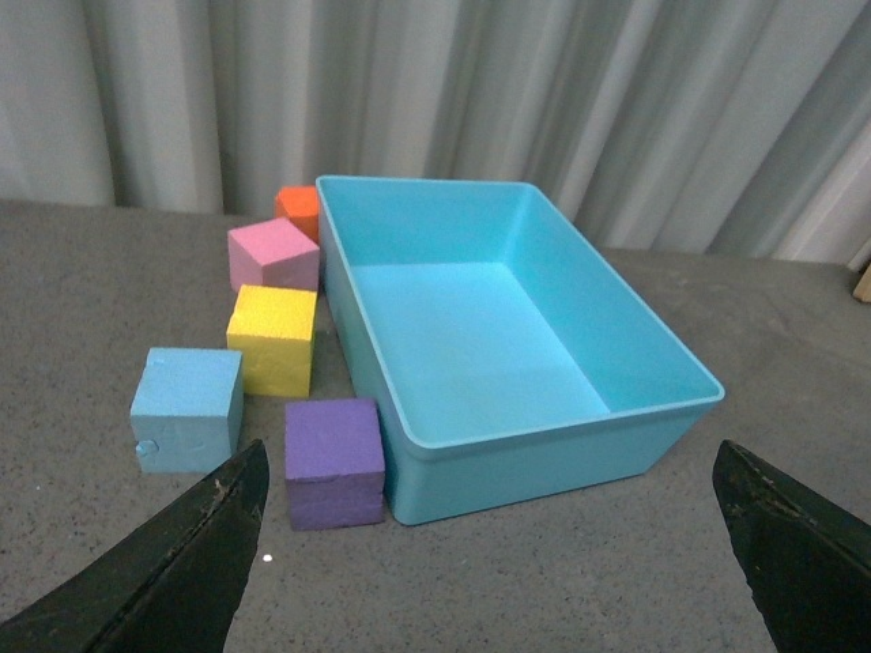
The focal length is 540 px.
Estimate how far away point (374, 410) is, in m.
0.350
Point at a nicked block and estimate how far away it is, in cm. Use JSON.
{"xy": [185, 411], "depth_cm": 32.6}
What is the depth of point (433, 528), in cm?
36.1
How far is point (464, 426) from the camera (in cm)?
43.4
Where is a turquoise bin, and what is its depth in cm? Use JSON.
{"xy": [519, 370], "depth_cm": 50.0}
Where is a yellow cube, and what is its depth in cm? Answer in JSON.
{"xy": [270, 327], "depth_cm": 38.8}
